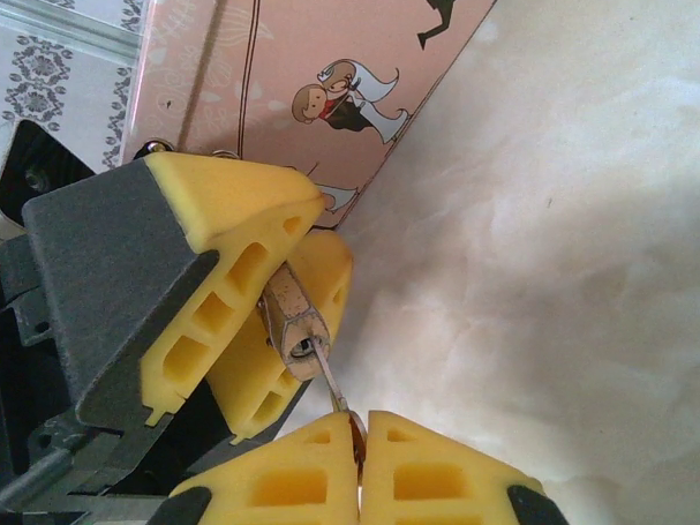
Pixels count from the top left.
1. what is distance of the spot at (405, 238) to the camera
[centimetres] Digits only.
15.3
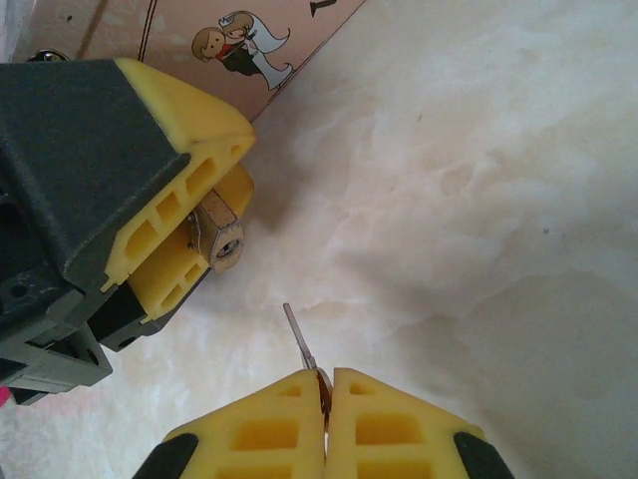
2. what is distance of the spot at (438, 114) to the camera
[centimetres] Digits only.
11.2
